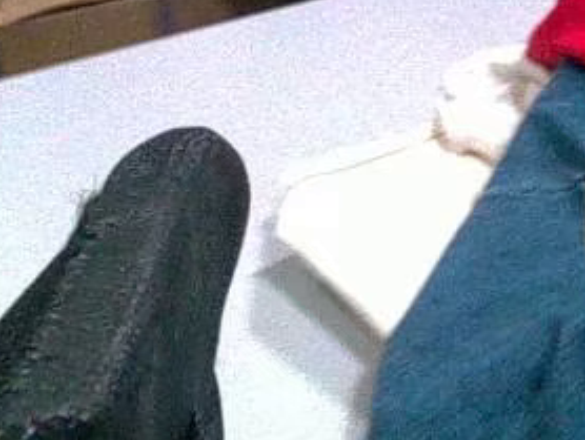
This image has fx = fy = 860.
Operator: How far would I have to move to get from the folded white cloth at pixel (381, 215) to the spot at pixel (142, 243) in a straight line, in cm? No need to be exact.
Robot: 29 centimeters
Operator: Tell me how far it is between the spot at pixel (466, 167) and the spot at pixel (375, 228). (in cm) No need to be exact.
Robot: 5 centimeters
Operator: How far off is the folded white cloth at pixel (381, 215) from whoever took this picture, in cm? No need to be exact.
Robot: 36 centimeters
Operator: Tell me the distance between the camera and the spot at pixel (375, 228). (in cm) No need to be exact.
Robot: 35 centimeters
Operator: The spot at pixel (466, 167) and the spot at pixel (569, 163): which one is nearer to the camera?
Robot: the spot at pixel (569, 163)
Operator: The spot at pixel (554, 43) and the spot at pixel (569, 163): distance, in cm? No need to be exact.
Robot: 6 centimeters
